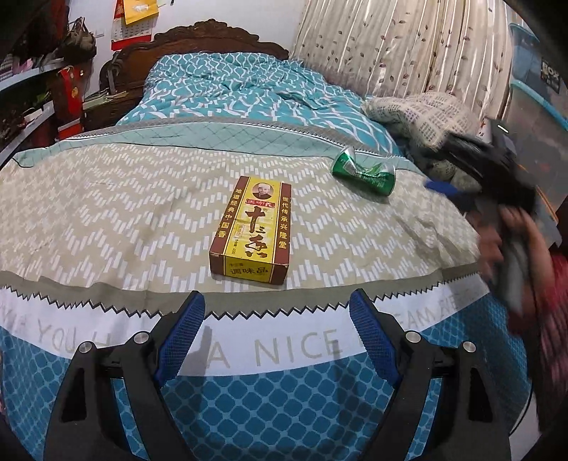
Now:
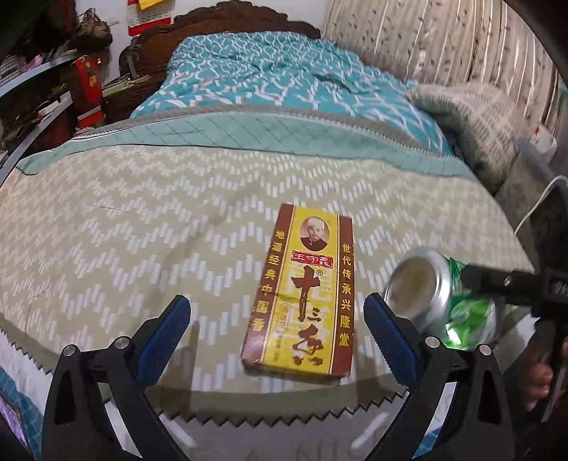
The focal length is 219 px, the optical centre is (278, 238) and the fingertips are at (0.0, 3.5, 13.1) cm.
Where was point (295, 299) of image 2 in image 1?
[247, 222]
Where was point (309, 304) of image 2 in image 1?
[257, 224]
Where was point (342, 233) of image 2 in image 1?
[282, 191]
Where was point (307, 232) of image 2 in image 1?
[257, 190]
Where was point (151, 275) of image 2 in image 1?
[145, 219]
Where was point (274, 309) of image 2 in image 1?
[233, 226]
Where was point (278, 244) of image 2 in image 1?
[236, 195]
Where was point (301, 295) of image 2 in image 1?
[251, 220]
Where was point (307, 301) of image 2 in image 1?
[256, 223]
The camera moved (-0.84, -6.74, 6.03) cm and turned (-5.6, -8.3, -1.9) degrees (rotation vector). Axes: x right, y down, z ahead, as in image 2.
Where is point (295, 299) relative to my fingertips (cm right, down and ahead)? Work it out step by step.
Match in image 1: (247, 222)
Lens distortion: small
Corrected for the turn = (247, 222) rotated by (5.6, 8.3, 1.9) degrees = (280, 200)
Shift in y = 200 - 299 = -99 px
Pixels from centre = 200 - 238 = -38 px
Depth = (focal length * move down - pixels from centre * move ahead) / shift = (219 * (-6.74) - (-38) * 6.03) / (-99) = (-1476.06 - (-229.14)) / (-99) = -1246.92 / (-99) = 12.6 cm
Right of the camera ~ 1.0 cm
Down from the camera ~ 3.7 cm
Offset = (right, down, depth) - fingertips = (1.0, 3.7, 12.6) - (0.0, 3.5, 13.1) = (1.0, 0.2, -0.5) cm
Between the fingers? yes
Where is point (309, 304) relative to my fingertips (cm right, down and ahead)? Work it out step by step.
Match in image 1: (257, 224)
Lens distortion: small
Corrected for the turn = (257, 224) rotated by (5.6, 8.3, 1.9) degrees = (290, 202)
Shift in y = 202 - 304 = -102 px
Pixels from centre = 202 - 238 = -36 px
Depth = (focal length * move down - pixels from centre * move ahead) / shift = (219 * (-6.74) - (-36) * 6.03) / (-102) = (-1476.06 - (-217.08)) / (-102) = -1258.98 / (-102) = 12.3 cm
Right of the camera ~ 1.8 cm
Down from the camera ~ 3.9 cm
Offset = (right, down, depth) - fingertips = (1.8, 3.9, 12.3) - (0.0, 3.5, 13.1) = (1.8, 0.4, -0.8) cm
Between the fingers? yes
